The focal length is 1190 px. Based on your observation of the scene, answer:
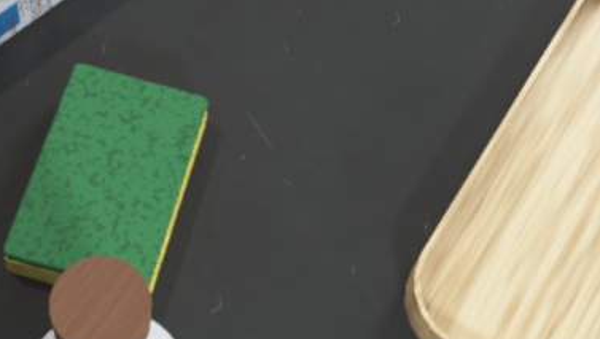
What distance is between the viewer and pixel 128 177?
59.2 centimetres

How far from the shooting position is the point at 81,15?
25.91 inches

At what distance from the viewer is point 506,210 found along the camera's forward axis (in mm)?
636

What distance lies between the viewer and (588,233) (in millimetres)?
636

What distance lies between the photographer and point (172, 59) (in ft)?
2.143
